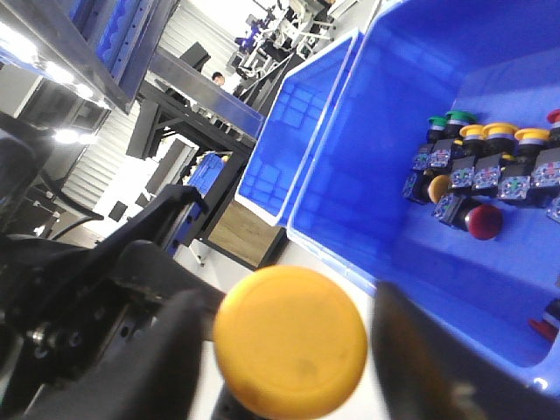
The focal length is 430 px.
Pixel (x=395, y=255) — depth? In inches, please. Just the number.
23.8

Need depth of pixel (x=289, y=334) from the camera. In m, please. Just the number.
0.099

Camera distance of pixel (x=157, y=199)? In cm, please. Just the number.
19.8

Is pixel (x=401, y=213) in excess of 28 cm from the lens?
Yes.

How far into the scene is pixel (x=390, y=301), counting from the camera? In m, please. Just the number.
0.101

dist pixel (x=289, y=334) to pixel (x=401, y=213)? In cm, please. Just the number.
54.8

